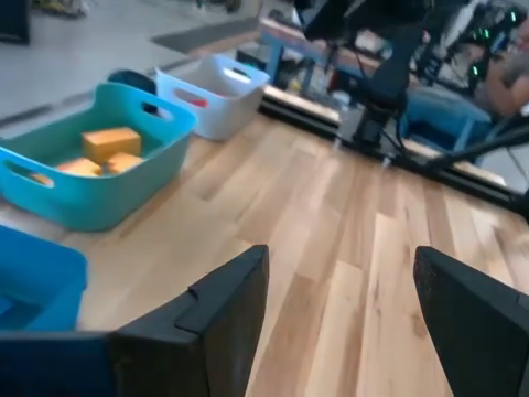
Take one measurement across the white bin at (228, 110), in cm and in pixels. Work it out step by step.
True size ≈ 17.8 cm
Edge pixels: (157, 72), (254, 113)
Size in the image = √((254 − 157)² + (113 − 72)²) = 105 px
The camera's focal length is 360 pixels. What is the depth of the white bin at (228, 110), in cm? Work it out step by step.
Depth = focal length × true size / size in the image = 360 × 17.8 / 105 = 61.0 cm
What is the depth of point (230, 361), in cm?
7.0
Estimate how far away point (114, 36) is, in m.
3.272
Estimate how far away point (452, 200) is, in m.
0.692
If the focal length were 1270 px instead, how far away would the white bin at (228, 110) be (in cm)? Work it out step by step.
Depth = focal length × true size / size in the image = 1270 × 17.8 / 105 = 215.3 cm
